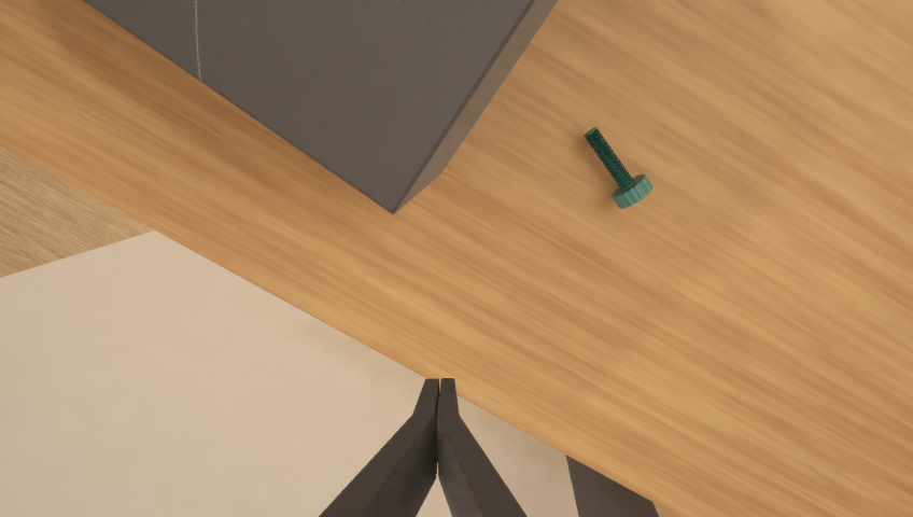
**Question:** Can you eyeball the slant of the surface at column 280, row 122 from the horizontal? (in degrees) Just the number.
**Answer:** 0

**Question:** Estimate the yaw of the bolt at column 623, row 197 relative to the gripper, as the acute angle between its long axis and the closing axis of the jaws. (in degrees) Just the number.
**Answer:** 53

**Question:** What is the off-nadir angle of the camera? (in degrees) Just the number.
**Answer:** 17

